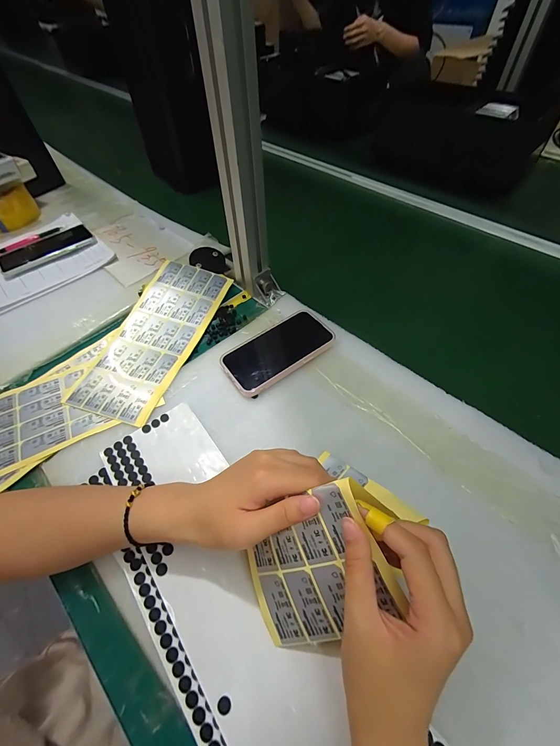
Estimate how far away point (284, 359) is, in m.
0.42
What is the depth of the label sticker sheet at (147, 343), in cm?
45.7
